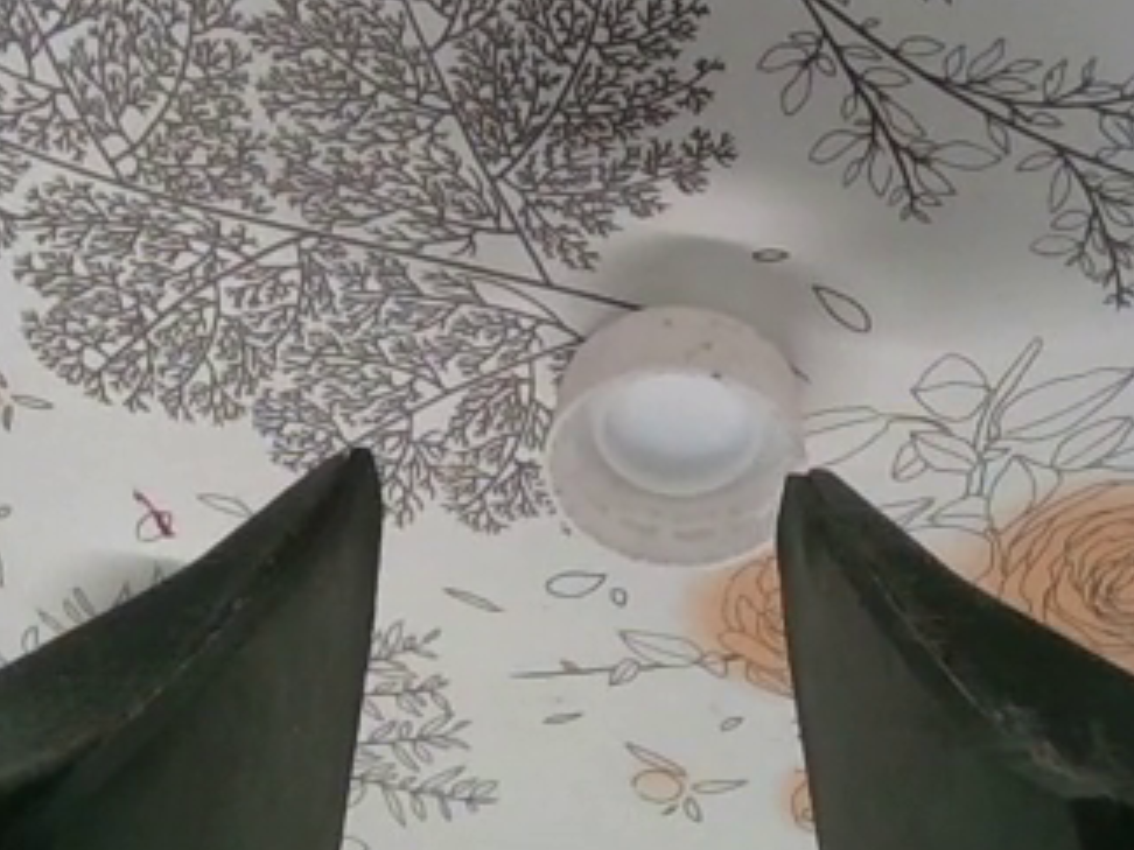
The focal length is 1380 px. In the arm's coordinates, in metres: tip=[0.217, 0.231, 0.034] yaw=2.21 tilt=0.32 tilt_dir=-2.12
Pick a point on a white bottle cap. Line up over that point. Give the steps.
White bottle cap: at (673, 449)
Spot straight below the gripper: (595, 396)
Gap right in the picture ≈ 0.010 m
Gap up in the picture ≈ -0.009 m
Picture right, in the arm's axes = (cos(yaw), sin(yaw)) = (cos(2.21), sin(2.21)) = (-0.597, 0.803)
Picture up, in the arm's axes = (-sin(yaw), cos(yaw)) = (-0.803, -0.597)
Move = gap right × picture right + gap up × picture up = 0.010 × (-0.597, 0.803) + (-0.009) × (-0.803, -0.597) = (0.001, 0.013) m
Target = tip + move = (0.217, 0.231) + (0.001, 0.013) = (0.218, 0.244) m
Length of the move = √(0.001² + 0.013²) = 0.013 m
Lined up before the move (within 0.02 m)? 0.013 < 0.02, so yes
